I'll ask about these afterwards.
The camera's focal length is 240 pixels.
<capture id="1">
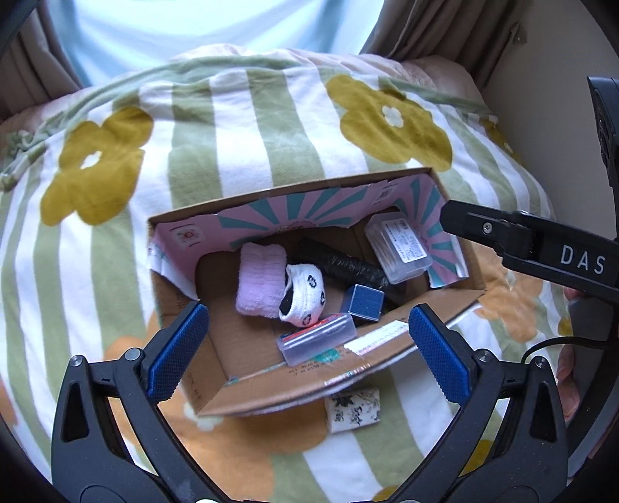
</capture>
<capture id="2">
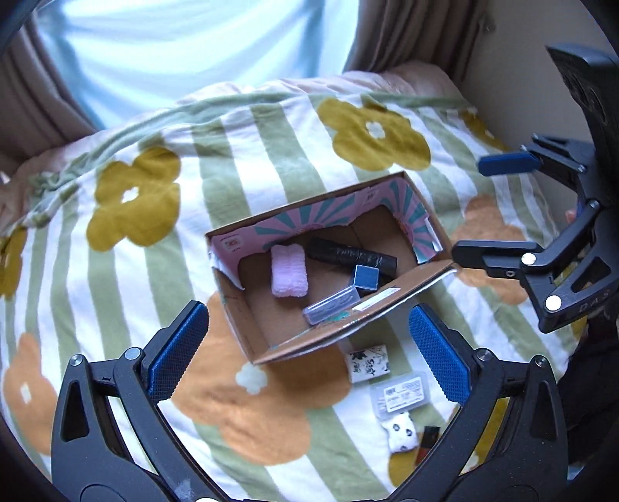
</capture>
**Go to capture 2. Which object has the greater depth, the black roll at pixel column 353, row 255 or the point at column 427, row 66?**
the point at column 427, row 66

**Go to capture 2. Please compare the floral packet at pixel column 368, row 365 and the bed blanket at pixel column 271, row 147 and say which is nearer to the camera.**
the floral packet

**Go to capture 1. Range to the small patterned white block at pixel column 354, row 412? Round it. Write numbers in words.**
twenty-two centimetres

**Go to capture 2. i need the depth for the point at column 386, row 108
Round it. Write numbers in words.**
fifty-five centimetres

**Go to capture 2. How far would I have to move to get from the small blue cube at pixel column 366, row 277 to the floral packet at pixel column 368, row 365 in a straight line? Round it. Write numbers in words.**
thirteen centimetres

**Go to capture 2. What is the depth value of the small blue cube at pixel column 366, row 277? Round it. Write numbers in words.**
thirty-five centimetres

